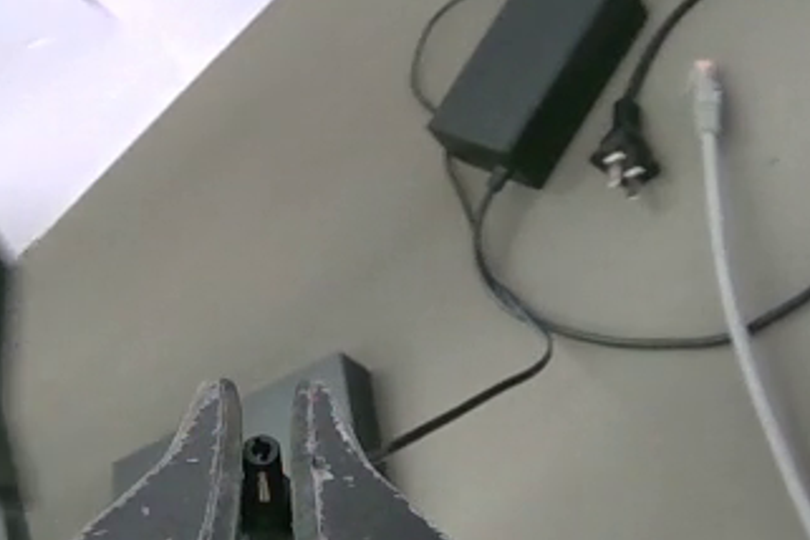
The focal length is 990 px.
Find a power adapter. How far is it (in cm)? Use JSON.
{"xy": [516, 107], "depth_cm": 46.8}
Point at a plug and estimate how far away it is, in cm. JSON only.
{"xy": [622, 157], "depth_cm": 43.8}
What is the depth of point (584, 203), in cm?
46.5
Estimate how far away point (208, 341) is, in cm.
58.9
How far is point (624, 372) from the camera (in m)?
0.416
